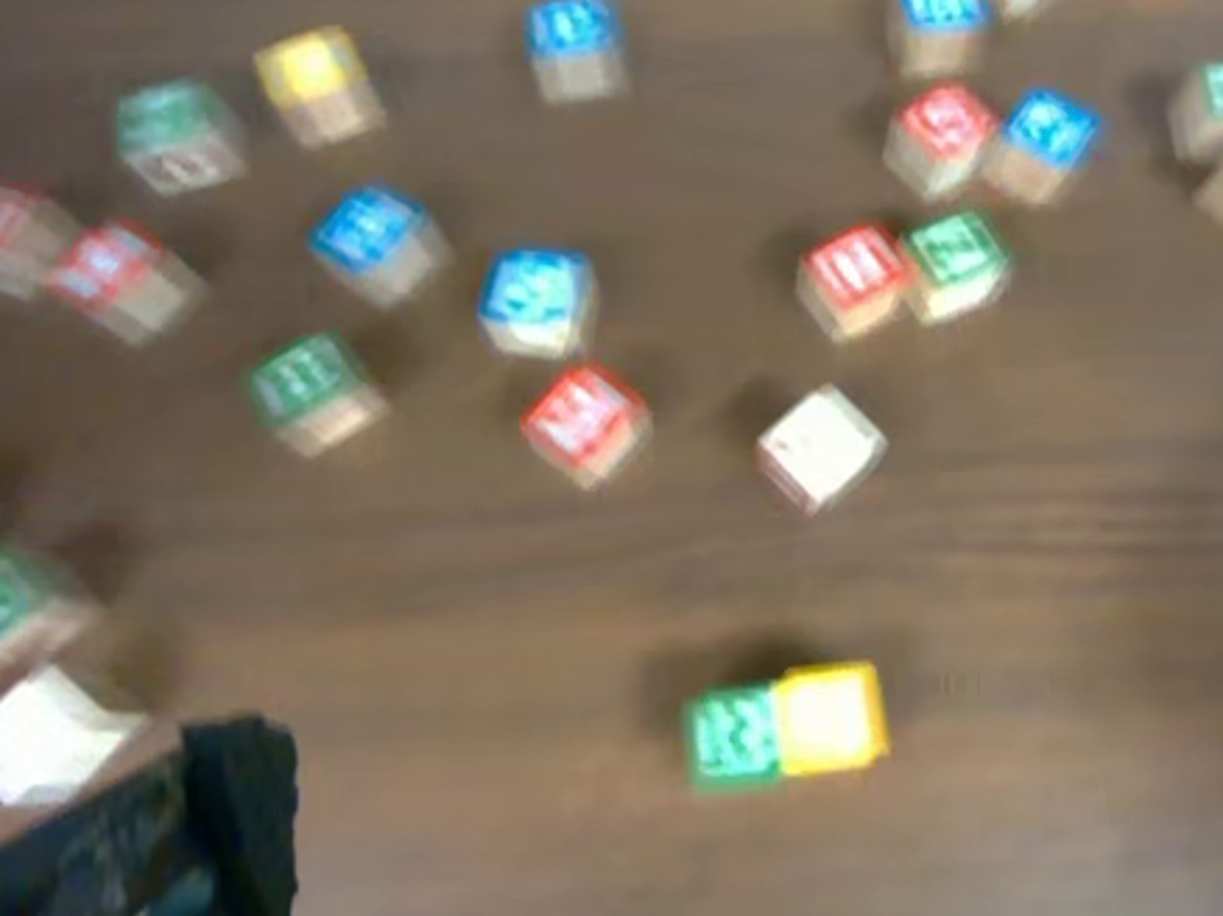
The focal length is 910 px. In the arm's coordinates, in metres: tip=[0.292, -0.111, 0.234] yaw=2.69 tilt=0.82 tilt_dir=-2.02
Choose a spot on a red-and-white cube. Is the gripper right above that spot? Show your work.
Red-and-white cube: at (945, 127)
Spot straight below the gripper: (739, 775)
Offset right in the image ≈ 0.087 m
Offset up in the image ≈ 0.265 m
Image right, in the arm's axes = (cos(yaw), sin(yaw)) = (cos(2.69), sin(2.69)) = (-0.900, 0.436)
Image up, in the arm's axes = (-sin(yaw), cos(yaw)) = (-0.436, -0.900)
Move = offset right × image right + offset up × image up = 0.087 × (-0.900, 0.436) + 0.265 × (-0.436, -0.900) = (-0.194, -0.201) m
New position = tip + move = (0.292, -0.111) + (-0.194, -0.201) = (0.098, -0.312) m
Distance to move = √((-0.194)² + (-0.201)²) = 0.279 m
Lined up (within 0.02 m)? 0.279 ≥ 0.02, so no
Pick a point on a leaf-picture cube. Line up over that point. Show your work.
Leaf-picture cube: at (534, 311)
Spot straight below the gripper: (739, 775)
Offset right in the image ≈ -0.083 m
Offset up in the image ≈ 0.173 m
Image right, in the arm's axes = (cos(yaw), sin(yaw)) = (cos(2.69), sin(2.69)) = (-0.900, 0.436)
Image up, in the arm's axes = (-sin(yaw), cos(yaw)) = (-0.436, -0.900)
Move = offset right × image right + offset up × image up = -0.083 × (-0.900, 0.436) + 0.173 × (-0.436, -0.900) = (-0.001, -0.192) m
New position = tip + move = (0.292, -0.111) + (-0.001, -0.192) = (0.291, -0.303) m
Distance to move = √((-0.001)² + (-0.192)²) = 0.192 m
Lined up before moving (within 0.02 m)? 0.192 ≥ 0.02, so no
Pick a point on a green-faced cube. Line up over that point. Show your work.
Green-faced cube: at (174, 121)
Spot straight below the gripper: (739, 775)
Offset right in the image ≈ -0.249 m
Offset up in the image ≈ 0.265 m
Image right, in the arm's axes = (cos(yaw), sin(yaw)) = (cos(2.69), sin(2.69)) = (-0.900, 0.436)
Image up, in the arm's axes = (-sin(yaw), cos(yaw)) = (-0.436, -0.900)
Move = offset right × image right + offset up × image up = -0.249 × (-0.900, 0.436) + 0.265 × (-0.436, -0.900) = (0.109, -0.347) m
New position = tip + move = (0.292, -0.111) + (0.109, -0.347) = (0.401, -0.458) m
Distance to move = √(0.109² + (-0.347)²) = 0.364 m
Lined up before moving (within 0.02 m)? 0.364 ≥ 0.02, so no
